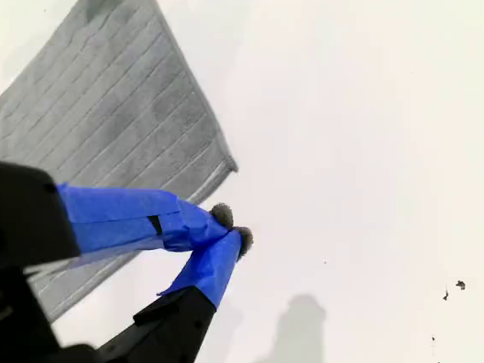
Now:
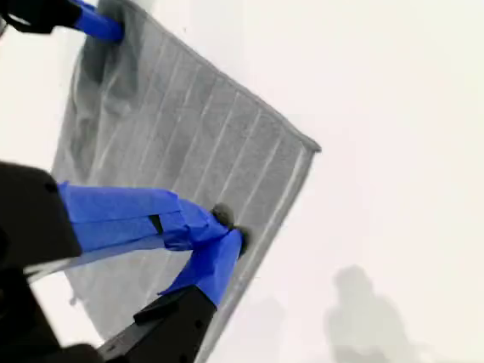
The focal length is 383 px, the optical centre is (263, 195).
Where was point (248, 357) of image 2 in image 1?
[118, 294]
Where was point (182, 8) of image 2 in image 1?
out of view
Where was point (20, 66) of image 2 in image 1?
out of view
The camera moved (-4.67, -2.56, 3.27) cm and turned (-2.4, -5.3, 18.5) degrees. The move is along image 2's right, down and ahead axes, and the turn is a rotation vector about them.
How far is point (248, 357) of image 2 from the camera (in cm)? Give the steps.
Match in image 1: (118, 294)
Lens distortion: small
With the camera's turn undone = (118, 294) rotated by (2.4, 5.3, -18.5) degrees = (193, 309)
Parallax in x = 193 - 248 = -55 px
Pixels from centre = 193 - 263 = -70 px
Depth = (focal length * move right - pixels from centre * move ahead) / parallax = (383 * (-4.67) - (-70) * 3.27) / (-55) = (-1788.61 - (-228.9)) / (-55) = -1559.71 / (-55) = 28.4 cm
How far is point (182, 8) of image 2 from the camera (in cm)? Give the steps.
Match in image 1: out of view, so can't triangulate
Depth by eye: about 34.6 cm
